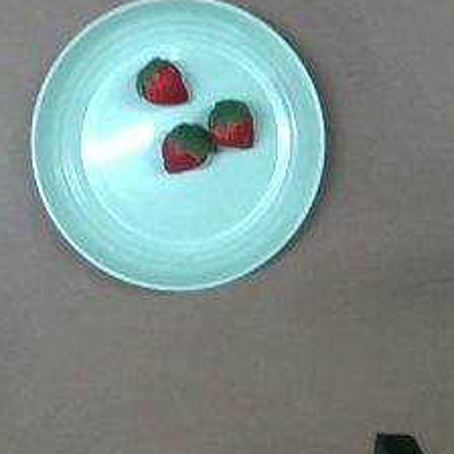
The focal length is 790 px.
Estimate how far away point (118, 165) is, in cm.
55.2
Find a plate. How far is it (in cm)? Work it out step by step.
Pixel: (126, 211)
Opposite edges: (31, 143), (325, 143)
Apparent size = 325 - 31 = 294 px
Real size ≈ 20.0 cm
Depth = focal length * real size / apparent size = 790 * 20.0 / 294 = 53.7 cm
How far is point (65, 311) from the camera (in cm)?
56.5
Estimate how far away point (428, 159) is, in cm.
53.9
